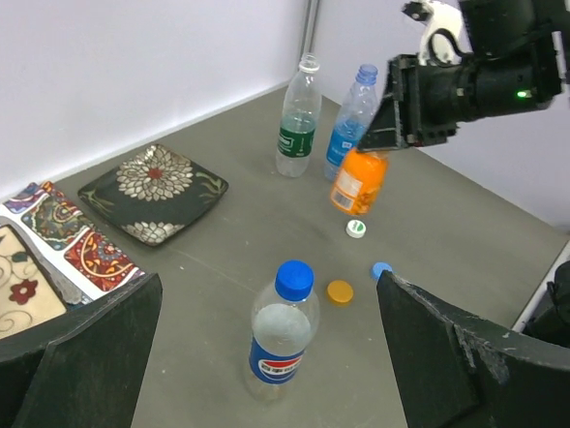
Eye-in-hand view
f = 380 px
Is the direct distance between the shared orange bottle at pixel [360, 178] and the gripper's fingertips at most 21 in? yes
From where the camera sits, is the shared orange bottle at pixel [360, 178] closer or farther than the blue cap at pixel [295, 276]? farther
Considering only the image's vertical axis, to reach the shared orange bottle at pixel [360, 178], which way does the blue cap at pixel [295, 276] need to move? up
Is the blue cap at pixel [295, 276] to the right of the parallel jaws? yes
